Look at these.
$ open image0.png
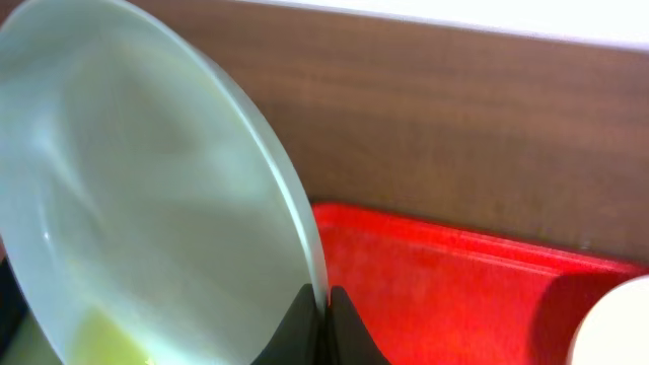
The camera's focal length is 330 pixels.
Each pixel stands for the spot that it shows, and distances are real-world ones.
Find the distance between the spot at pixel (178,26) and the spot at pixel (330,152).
About 263 mm
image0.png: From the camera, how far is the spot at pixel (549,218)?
About 289 mm
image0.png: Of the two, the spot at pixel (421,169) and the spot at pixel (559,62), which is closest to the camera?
The spot at pixel (421,169)
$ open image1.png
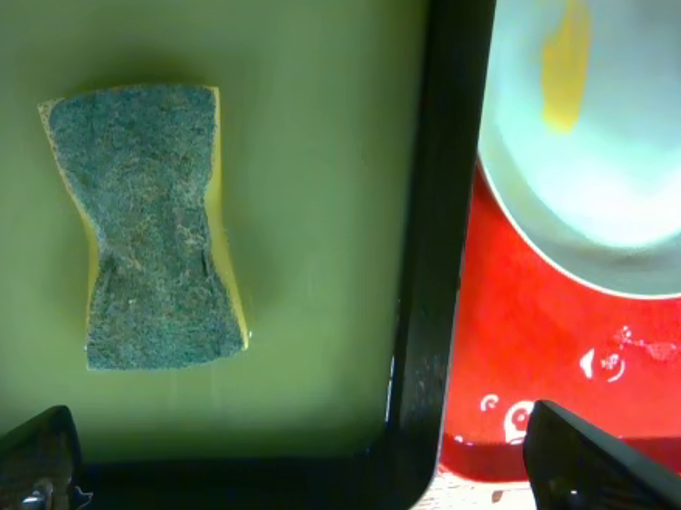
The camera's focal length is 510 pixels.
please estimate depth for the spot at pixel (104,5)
About 164 mm
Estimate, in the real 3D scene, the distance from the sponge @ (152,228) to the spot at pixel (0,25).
About 85 mm
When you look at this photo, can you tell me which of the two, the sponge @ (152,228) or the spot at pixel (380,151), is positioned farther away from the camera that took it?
The spot at pixel (380,151)
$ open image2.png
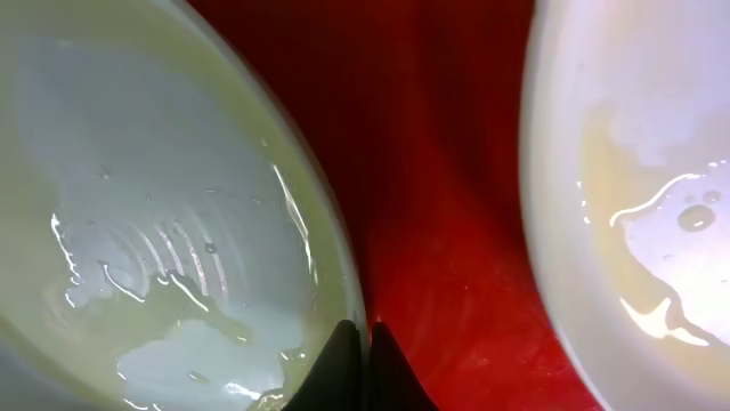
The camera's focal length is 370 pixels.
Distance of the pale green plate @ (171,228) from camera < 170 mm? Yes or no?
Yes
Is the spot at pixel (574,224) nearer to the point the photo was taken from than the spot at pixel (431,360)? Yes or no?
Yes
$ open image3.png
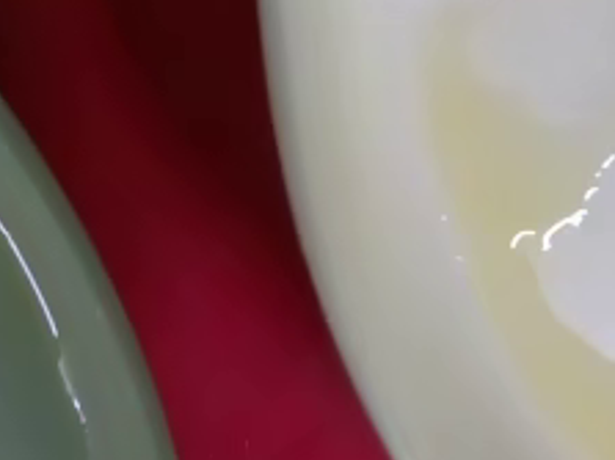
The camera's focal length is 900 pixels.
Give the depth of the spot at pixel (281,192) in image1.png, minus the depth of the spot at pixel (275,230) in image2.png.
89 mm
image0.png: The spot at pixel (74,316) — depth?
About 137 mm
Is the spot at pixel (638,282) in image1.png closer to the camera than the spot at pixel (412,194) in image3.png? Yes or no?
No
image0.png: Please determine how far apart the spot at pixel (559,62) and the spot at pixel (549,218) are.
About 195 mm
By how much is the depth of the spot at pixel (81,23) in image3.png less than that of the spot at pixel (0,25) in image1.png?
70 mm
